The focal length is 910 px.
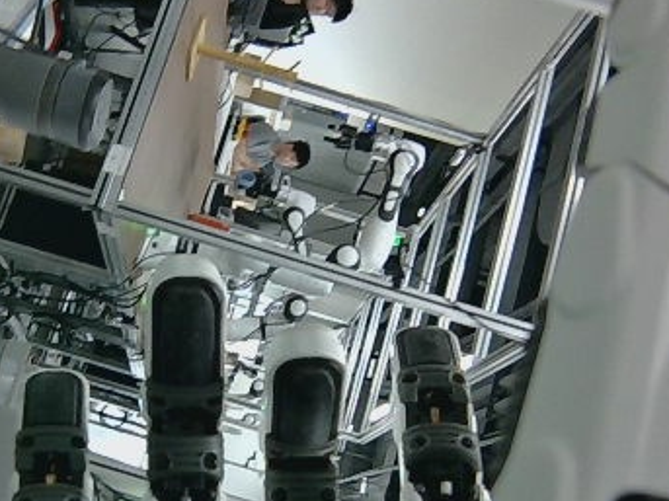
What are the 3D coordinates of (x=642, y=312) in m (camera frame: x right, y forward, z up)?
(0.029, 0.089, -0.006)

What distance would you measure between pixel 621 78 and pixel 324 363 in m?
0.137

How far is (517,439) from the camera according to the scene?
9.4 centimetres

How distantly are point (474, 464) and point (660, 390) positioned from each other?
11.4cm

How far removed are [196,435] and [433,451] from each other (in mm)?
59

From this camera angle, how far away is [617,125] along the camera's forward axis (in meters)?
0.098

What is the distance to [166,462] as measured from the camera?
0.700ft

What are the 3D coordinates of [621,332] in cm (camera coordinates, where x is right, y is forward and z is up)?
(2.7, 8.9, -0.8)

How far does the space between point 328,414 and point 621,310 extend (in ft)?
0.469

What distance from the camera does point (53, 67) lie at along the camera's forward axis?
0.811 metres

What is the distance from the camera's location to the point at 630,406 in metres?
0.086

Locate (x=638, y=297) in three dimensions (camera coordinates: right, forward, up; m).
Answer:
(0.029, 0.090, -0.005)

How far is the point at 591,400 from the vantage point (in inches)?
3.46

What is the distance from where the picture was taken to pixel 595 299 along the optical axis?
0.302 feet

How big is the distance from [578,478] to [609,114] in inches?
1.52

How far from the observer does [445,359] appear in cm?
21.7

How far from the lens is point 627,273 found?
0.091 meters
